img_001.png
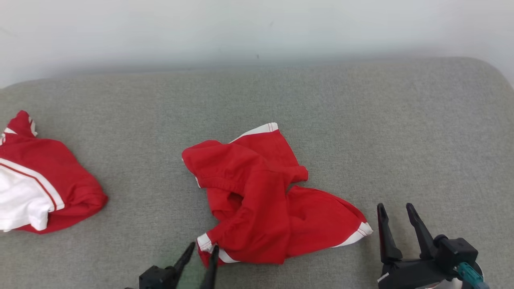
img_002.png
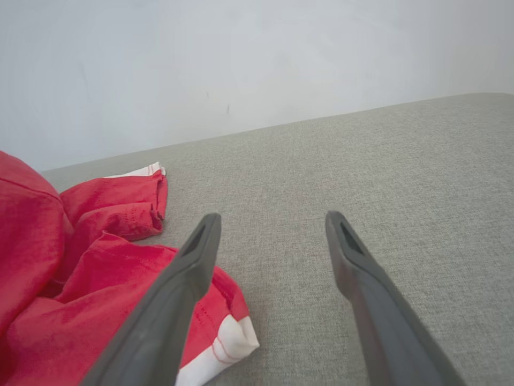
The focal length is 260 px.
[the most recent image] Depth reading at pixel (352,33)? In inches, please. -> about 19.4 in
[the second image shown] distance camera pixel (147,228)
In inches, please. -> about 8.8 in
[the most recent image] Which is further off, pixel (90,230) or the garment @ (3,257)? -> pixel (90,230)
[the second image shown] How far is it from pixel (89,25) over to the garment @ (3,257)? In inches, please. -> about 21.1 in
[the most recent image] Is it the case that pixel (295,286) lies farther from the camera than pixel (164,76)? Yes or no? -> no
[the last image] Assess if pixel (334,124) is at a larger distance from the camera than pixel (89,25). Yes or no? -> no
